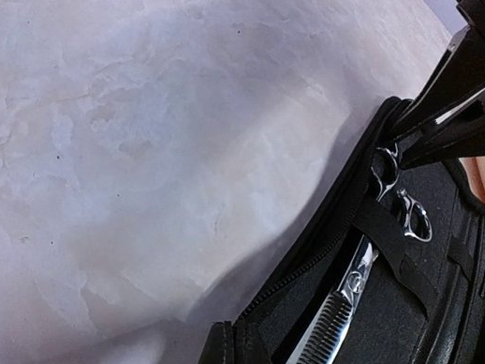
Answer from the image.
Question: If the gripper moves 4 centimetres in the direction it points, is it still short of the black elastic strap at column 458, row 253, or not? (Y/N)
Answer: Y

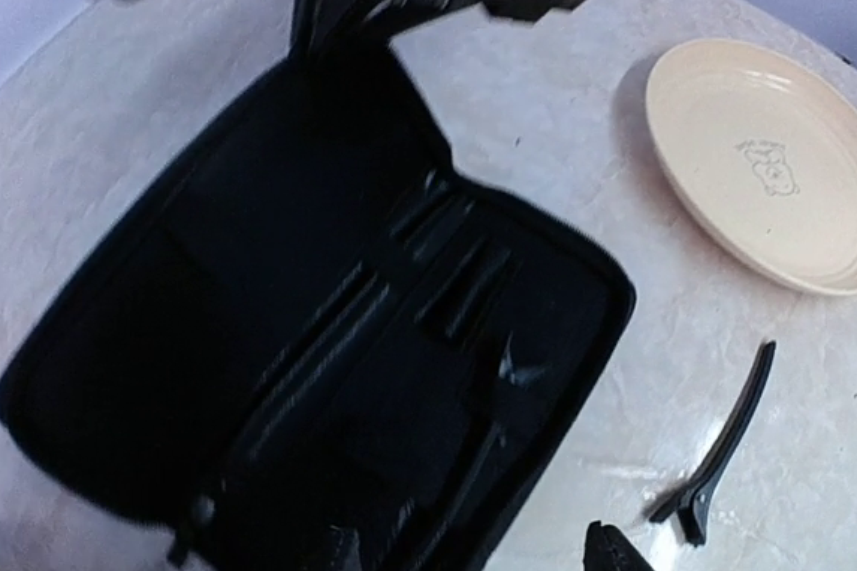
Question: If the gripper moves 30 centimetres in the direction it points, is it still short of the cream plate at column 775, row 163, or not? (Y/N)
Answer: N

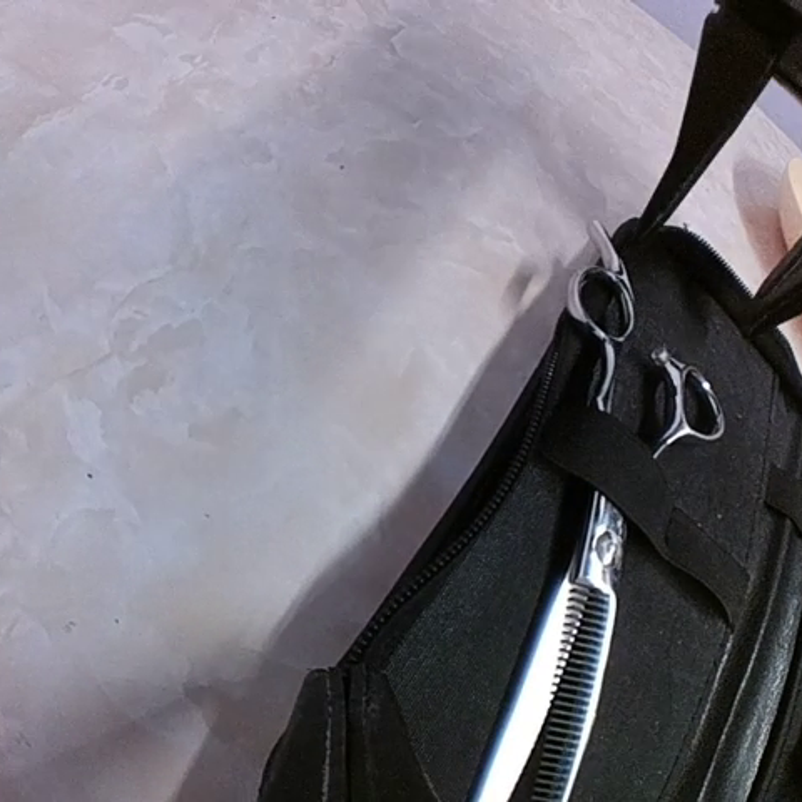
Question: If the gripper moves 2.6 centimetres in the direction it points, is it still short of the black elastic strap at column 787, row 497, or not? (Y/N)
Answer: Y

